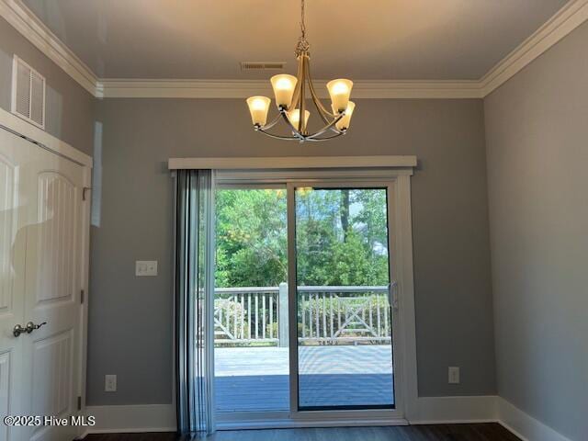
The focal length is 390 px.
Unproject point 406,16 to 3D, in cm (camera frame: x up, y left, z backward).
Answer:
(120, -66, -228)

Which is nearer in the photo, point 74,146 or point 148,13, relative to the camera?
point 148,13

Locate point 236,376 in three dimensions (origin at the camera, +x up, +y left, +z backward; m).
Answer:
(-1.30, 0.48, -3.22)

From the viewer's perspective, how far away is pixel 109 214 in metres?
3.04

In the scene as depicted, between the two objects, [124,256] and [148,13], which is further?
[124,256]

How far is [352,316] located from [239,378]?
1.08 m

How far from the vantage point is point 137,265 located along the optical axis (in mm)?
3023

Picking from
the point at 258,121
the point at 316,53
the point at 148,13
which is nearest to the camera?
the point at 258,121

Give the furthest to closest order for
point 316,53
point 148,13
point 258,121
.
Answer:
point 316,53, point 148,13, point 258,121

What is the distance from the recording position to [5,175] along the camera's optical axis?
6.95 feet

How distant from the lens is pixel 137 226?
3.04 meters

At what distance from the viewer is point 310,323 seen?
312 centimetres

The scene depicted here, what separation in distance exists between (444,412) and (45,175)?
333 cm

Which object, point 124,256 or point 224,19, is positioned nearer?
point 224,19

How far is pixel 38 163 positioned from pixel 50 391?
1.48 m

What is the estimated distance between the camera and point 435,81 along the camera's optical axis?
3.14 meters

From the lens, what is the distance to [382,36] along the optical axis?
249 cm

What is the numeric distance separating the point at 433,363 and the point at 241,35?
9.13 feet

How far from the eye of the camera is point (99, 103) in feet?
10.1

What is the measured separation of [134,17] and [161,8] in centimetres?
20

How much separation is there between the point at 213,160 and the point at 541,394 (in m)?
2.81

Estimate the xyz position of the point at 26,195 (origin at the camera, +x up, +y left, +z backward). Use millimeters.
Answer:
(150, 1587, -2291)

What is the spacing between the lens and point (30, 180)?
2.32 m
